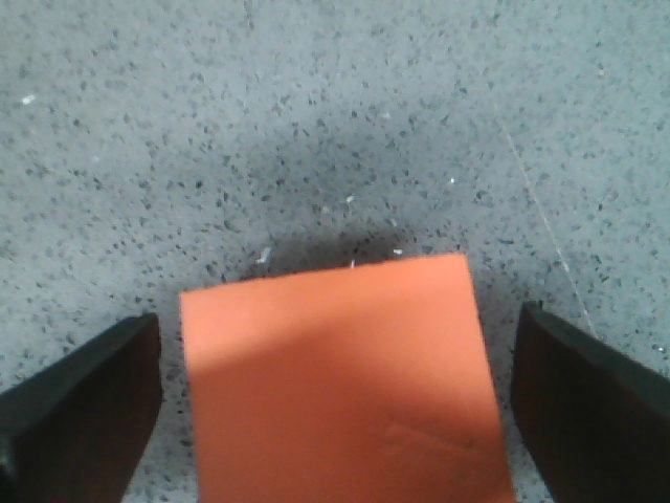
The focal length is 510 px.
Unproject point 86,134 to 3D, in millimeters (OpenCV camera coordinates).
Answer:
(-83, -31, 171)

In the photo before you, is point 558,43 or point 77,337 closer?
point 77,337

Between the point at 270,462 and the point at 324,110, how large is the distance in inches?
4.77

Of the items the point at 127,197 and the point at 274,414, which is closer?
the point at 274,414

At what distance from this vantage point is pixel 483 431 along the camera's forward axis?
3.87 inches

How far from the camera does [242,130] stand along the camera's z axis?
0.176m

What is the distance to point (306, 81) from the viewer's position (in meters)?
0.184

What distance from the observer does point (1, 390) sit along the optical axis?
0.148 metres

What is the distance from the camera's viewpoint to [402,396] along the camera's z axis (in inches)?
3.88

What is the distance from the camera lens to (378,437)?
96 mm

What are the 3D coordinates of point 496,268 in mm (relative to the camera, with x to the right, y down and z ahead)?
(53, 13, 171)

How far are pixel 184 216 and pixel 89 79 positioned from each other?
60 mm

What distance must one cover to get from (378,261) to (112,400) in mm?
99

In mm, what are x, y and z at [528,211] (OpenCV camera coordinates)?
(66, -6, 177)

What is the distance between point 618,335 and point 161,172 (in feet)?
0.519

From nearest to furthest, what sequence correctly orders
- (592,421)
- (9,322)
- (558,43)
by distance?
(592,421) < (9,322) < (558,43)

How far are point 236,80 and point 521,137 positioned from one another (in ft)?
0.340

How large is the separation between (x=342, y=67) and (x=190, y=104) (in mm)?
56

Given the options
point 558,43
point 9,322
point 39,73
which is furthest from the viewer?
point 558,43

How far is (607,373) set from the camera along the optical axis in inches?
3.09

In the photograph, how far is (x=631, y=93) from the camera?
194 millimetres

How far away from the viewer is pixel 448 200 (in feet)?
0.576

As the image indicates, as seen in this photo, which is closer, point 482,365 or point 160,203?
point 482,365
